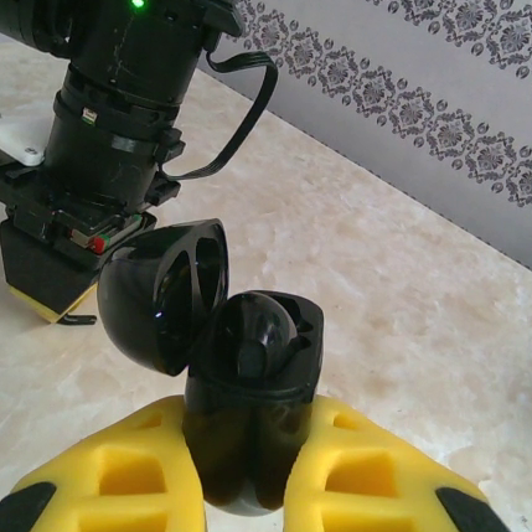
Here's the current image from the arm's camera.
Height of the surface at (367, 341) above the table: 0 centimetres
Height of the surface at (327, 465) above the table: 20 centimetres
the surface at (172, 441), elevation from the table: 19 centimetres
